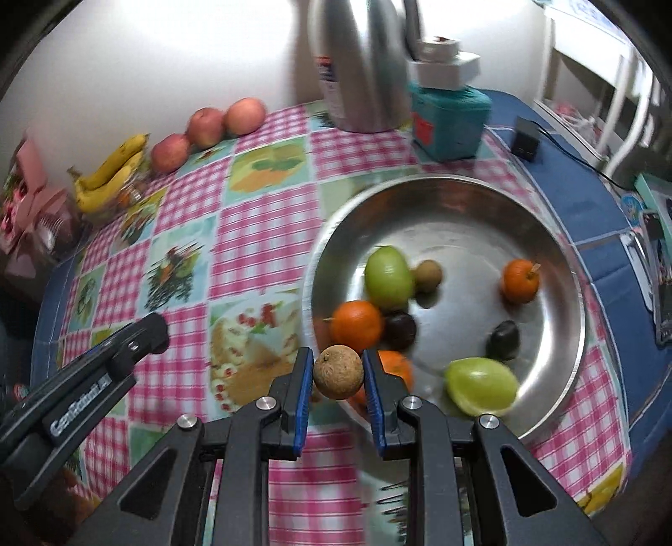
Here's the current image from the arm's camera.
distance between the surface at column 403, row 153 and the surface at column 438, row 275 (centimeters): 18
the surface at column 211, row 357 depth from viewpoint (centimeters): 20
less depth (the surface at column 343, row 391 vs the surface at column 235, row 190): surface at column 343, row 391
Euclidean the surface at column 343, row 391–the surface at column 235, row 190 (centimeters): 28
